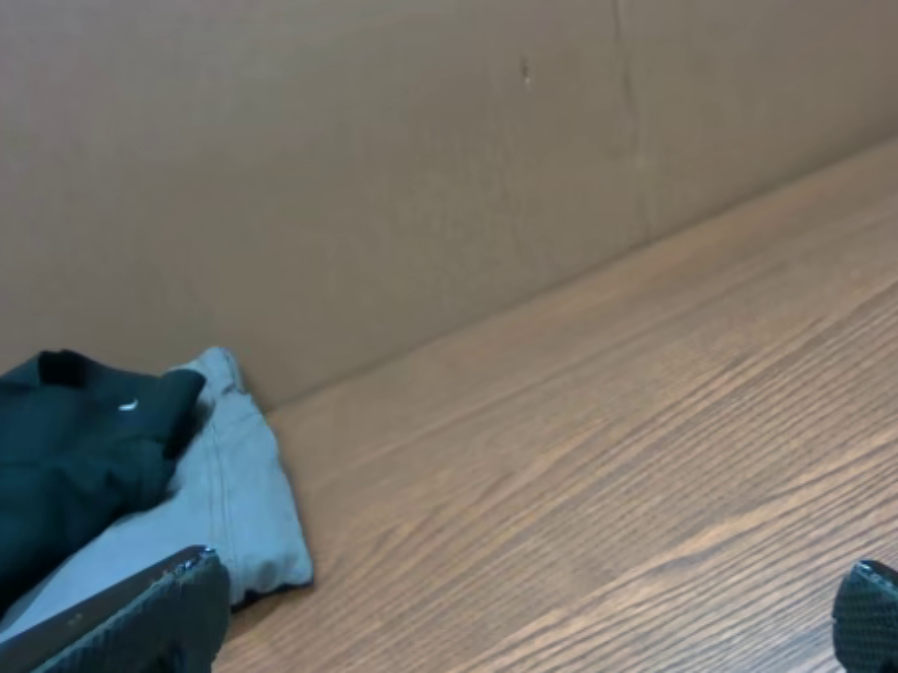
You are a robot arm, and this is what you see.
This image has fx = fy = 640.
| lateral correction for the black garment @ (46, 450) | Left |
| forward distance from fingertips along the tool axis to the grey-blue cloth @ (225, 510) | 9.0 in |
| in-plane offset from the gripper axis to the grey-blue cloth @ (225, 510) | Left: 7.3 in, down: 6.9 in |
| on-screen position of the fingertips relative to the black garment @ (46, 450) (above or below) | Below |
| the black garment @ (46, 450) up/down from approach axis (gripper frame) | Down: 5.7 in |
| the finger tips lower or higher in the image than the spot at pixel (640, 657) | Higher |
